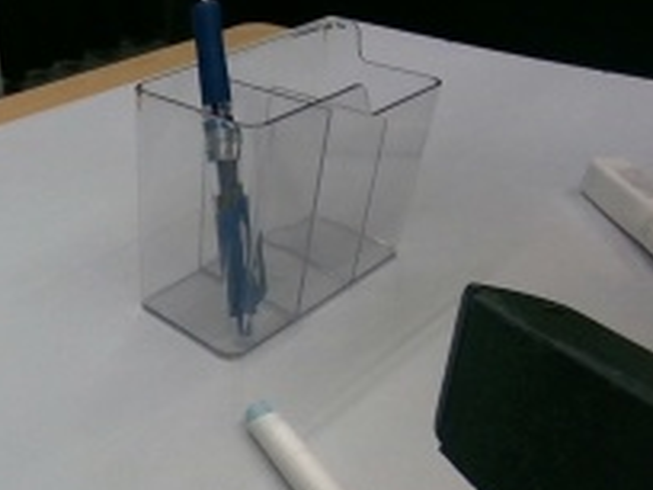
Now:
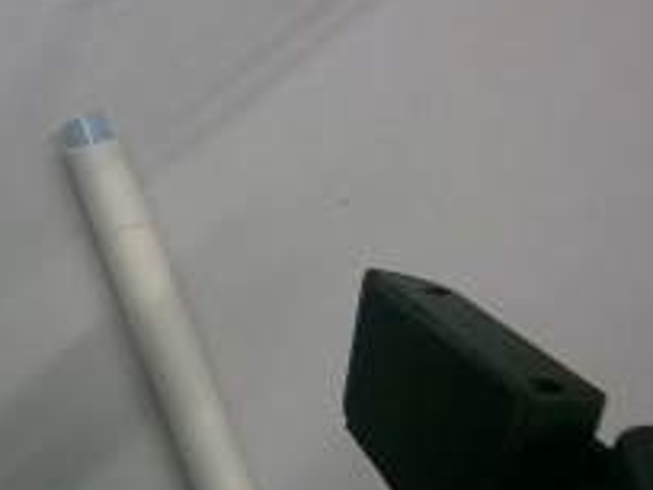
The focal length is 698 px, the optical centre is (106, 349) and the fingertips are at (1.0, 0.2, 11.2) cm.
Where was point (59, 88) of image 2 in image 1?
[234, 401]
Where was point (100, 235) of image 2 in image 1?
[279, 465]
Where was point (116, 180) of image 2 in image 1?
[283, 431]
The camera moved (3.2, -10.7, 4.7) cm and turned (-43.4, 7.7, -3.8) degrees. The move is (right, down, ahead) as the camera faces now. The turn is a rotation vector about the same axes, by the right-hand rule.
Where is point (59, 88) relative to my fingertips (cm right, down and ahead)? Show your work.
In image 1: (234, 401)
Lens distortion: small
Without the rotation = (234, 401) rotated by (43.4, -7.7, 3.8) degrees = (172, -206)
Disparity in y = -206 - 88 = -294 px
Pixels from centre = -206 - 349 = -555 px
Depth = (focal length · move down - pixels from centre · move ahead) / disparity = (698 · (-10.7) - (-555) · 4.7) / (-294) = (-7468.6 - (-2608.5)) / (-294) = -4860.1 / (-294) = 16.5 cm
Right of the camera = (x - centre x) · depth / focal length = (59 - 106) · 16.5 / 698 = -1.1 cm
Down from the camera = (y - centre y) · depth / focal length = (88 - 349) · 16.5 / 698 = -6.2 cm
Offset = (right, down, depth) - fingertips = (-1.1, -6.2, 16.5) - (1.0, 0.2, 11.2) = (-2.1, -6.4, 5.3) cm
If I closed now, would that point be between the fingertips? no
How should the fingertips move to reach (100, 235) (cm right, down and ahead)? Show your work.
In image 1: (279, 465)
Lens distortion: small
Without the rotation = (279, 465) rotated by (43.4, -7.7, 3.8) degrees = (210, -106)
Disparity in y = -106 - 235 = -341 px
Pixels from centre = -106 - 349 = -455 px
Depth = (focal length · move down - pixels from centre · move ahead) / disparity = (698 · (-10.7) - (-455) · 4.7) / (-341) = (-7468.6 - (-2138.5)) / (-341) = -5330.1 / (-341) = 15.6 cm
Right of the camera = (x - centre x) · depth / focal length = (100 - 106) · 15.6 / 698 = -0.1 cm
Down from the camera = (y - centre y) · depth / focal length = (235 - 349) · 15.6 / 698 = -2.5 cm
Offset = (right, down, depth) - fingertips = (-0.1, -2.5, 15.6) - (1.0, 0.2, 11.2) = (-1.1, -2.7, 4.4) cm
If I closed now, would that point be between the fingertips? no
